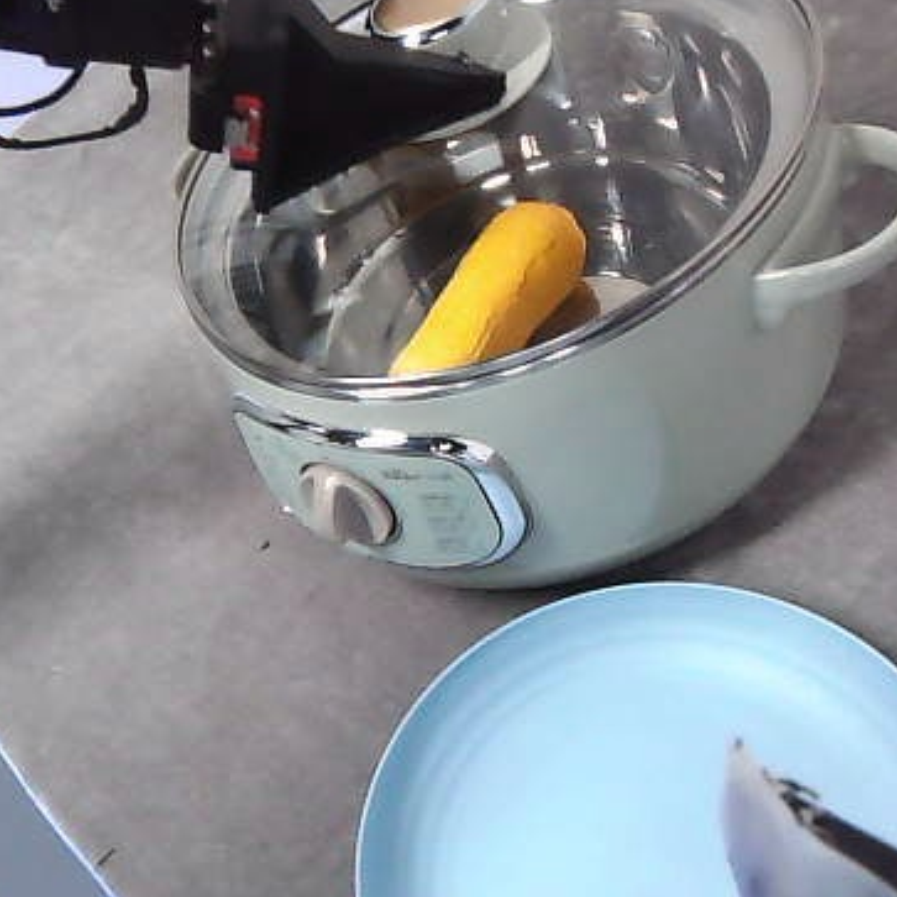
Query: Of the two upright gridlines in a rule-of-thirds overlay, which one, left or right, is more distant from the lid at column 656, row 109?
Result: left
Query: Is the claim 'the lid is not on the left side of the photo' correct?
Result: yes
